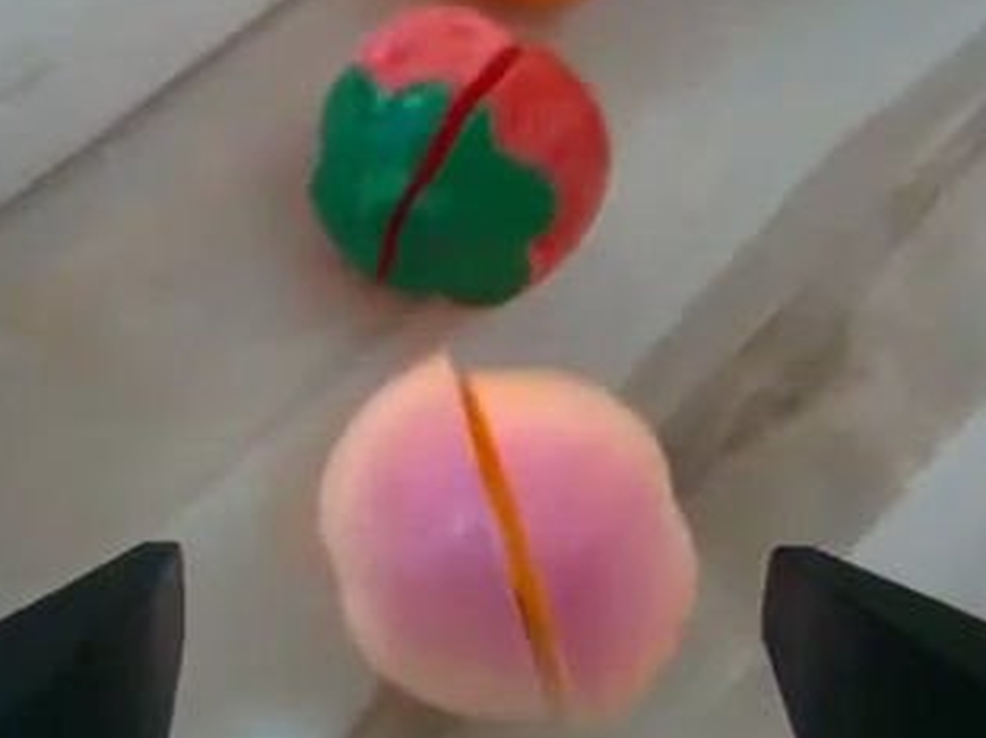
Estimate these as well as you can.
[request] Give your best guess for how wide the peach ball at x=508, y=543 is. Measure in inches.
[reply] 2.1 in
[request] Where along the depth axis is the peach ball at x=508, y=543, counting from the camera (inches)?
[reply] 5.1 in
